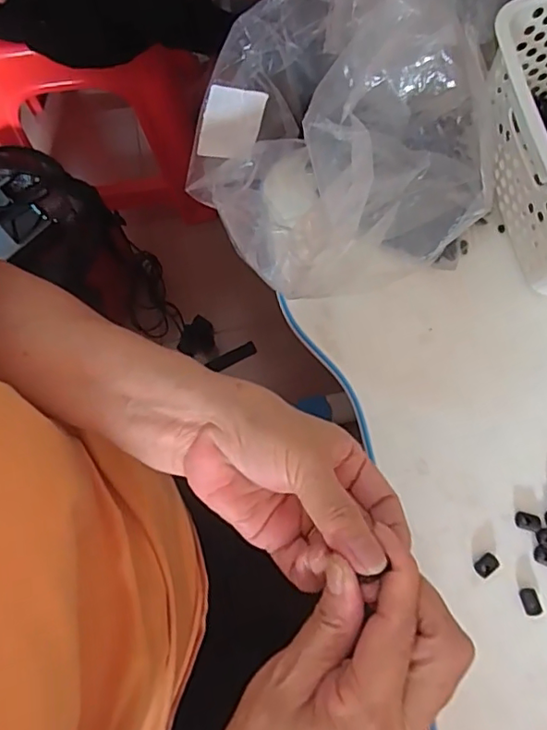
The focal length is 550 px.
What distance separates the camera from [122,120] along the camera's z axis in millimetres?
1202

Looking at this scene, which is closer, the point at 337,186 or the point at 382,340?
the point at 337,186

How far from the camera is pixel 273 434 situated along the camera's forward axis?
0.275 m

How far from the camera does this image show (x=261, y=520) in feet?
0.981

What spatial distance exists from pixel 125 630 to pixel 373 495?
0.578 feet

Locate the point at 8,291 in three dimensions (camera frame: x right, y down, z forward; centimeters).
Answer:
(-16.3, -4.7, 33.4)

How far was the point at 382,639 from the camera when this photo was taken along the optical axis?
0.802 ft

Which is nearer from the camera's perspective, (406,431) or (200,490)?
(200,490)

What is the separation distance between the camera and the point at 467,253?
1.452ft

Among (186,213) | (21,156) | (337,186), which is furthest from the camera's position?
(186,213)

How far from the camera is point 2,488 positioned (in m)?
0.250

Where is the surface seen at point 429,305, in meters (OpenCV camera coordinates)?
(0.124, -0.050, 0.438)

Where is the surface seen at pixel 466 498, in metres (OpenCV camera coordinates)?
(0.134, 0.089, 0.408)

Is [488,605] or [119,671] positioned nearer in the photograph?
[119,671]

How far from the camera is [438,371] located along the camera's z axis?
43.0cm

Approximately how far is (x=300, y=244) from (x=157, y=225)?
720mm

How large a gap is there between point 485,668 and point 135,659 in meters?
0.219

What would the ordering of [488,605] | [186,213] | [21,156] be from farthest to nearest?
[186,213] → [21,156] → [488,605]

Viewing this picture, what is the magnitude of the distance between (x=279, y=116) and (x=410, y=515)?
1.093ft

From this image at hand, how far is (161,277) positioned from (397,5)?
0.848 metres

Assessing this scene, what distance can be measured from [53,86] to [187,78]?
0.200m

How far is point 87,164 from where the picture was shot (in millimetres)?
1246

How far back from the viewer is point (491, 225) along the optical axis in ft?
1.458
